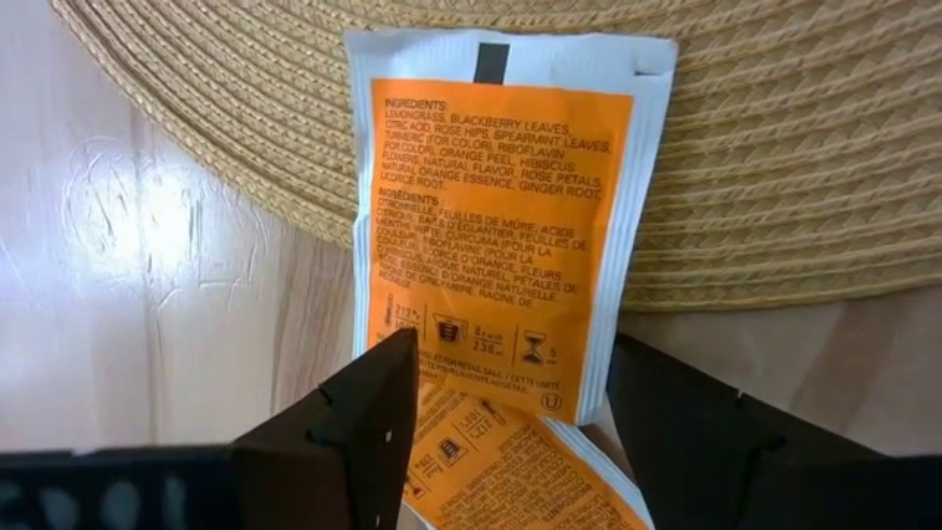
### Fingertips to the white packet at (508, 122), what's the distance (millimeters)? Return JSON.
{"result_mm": 51}

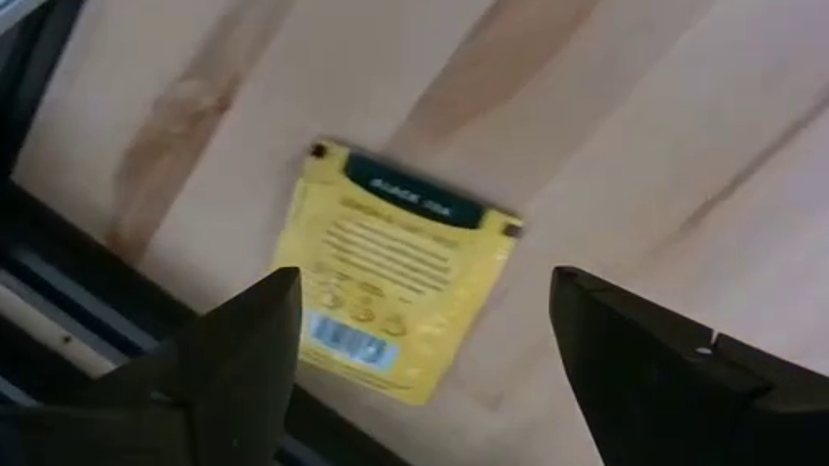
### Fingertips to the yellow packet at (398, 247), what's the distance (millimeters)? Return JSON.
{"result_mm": 53}

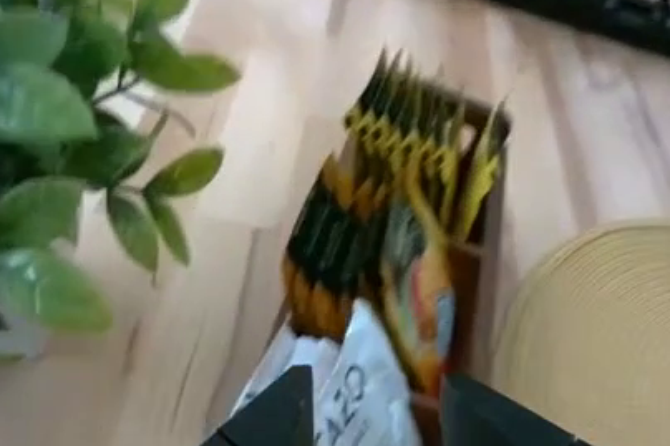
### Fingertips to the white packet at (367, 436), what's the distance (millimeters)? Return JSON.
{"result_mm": 46}

